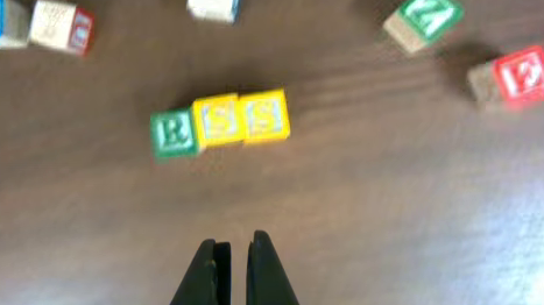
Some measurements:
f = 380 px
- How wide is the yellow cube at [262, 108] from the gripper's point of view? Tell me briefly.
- The real width of the yellow cube at [262, 108] is roughly 3.0 cm.
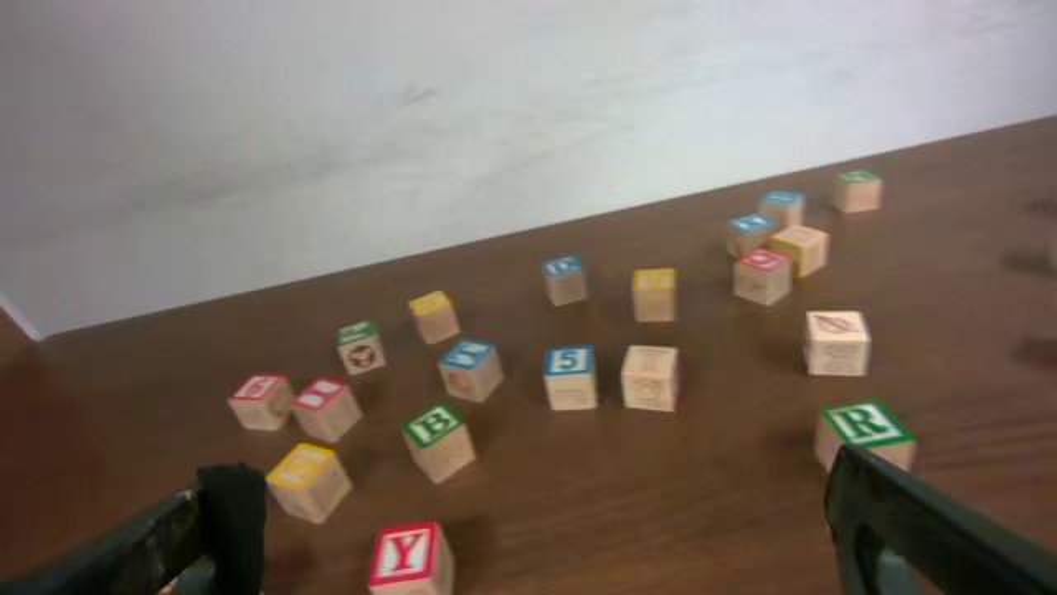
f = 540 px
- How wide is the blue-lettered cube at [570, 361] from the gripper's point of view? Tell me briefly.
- The real width of the blue-lettered cube at [570, 361] is roughly 3.2 cm.
